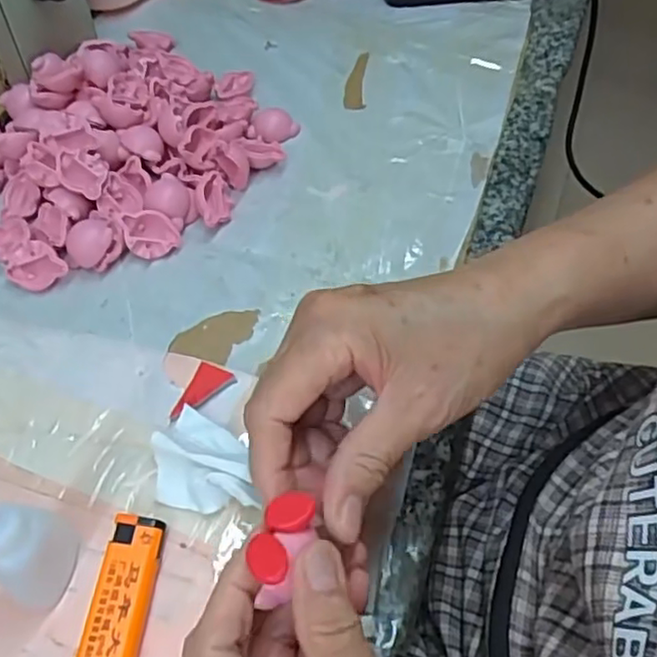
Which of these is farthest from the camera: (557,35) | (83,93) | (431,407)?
(557,35)

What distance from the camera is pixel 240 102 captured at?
45.5cm

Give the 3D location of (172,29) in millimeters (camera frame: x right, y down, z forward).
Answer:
(-135, -259, 536)

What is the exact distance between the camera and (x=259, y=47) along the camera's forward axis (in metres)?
0.520

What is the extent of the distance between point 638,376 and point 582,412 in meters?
0.053

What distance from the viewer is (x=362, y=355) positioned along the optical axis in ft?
0.760

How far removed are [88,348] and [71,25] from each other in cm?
28.2

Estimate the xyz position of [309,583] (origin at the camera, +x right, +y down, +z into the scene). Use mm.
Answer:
(-7, 82, 217)

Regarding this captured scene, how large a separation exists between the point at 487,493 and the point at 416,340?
0.714 ft

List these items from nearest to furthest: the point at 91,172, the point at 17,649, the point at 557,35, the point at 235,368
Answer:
the point at 17,649, the point at 235,368, the point at 91,172, the point at 557,35

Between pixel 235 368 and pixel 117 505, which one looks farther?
pixel 235 368

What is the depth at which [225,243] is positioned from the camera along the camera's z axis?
398mm

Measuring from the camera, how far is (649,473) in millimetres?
234

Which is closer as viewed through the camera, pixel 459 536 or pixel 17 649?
pixel 17 649

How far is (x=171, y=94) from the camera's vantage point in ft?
1.470

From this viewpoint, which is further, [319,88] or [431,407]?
[319,88]

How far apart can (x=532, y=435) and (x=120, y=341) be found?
0.868 feet

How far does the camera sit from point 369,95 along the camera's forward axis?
0.477 metres

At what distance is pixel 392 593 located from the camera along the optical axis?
0.297 meters

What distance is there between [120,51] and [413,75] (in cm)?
23.5

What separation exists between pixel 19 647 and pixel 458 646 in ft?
0.724

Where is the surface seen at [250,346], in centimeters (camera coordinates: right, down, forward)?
(-4.3, 1.0, 35.6)

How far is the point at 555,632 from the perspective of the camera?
0.890 feet
